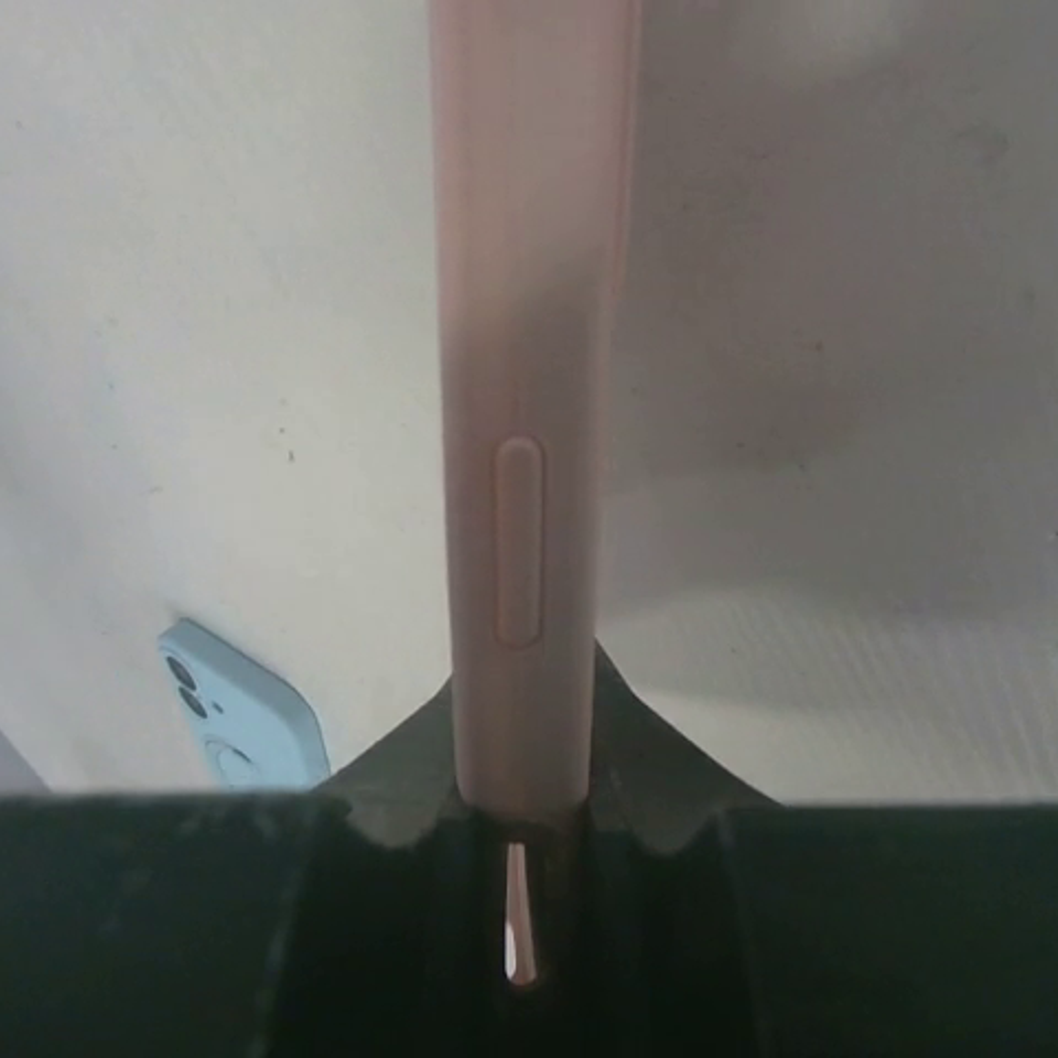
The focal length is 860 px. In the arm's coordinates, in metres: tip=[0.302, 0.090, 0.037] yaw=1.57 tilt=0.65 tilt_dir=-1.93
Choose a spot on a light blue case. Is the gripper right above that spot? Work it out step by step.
Light blue case: pixel (256, 728)
Spot straight below the gripper: (613, 566)
Offset right in the picture ≈ -0.140 m
Offset up in the picture ≈ -0.138 m
Picture right, in the arm's axes = (cos(yaw), sin(yaw)) = (cos(1.57), sin(1.57)) = (0.001, 1.000)
Picture up, in the arm's axes = (-sin(yaw), cos(yaw)) = (-1.000, 0.001)
Move = offset right · picture right + offset up · picture up = -0.140 · (0.001, 1.000) + (-0.138) · (-1.000, 0.001) = (0.138, -0.140) m
New position = tip + move = (0.302, 0.090) + (0.138, -0.140) = (0.440, -0.050) m
Length of the move = √(0.138² + (-0.140)²) = 0.197 m
Lined up (within 0.02 m)? 0.197 ≥ 0.02, so no
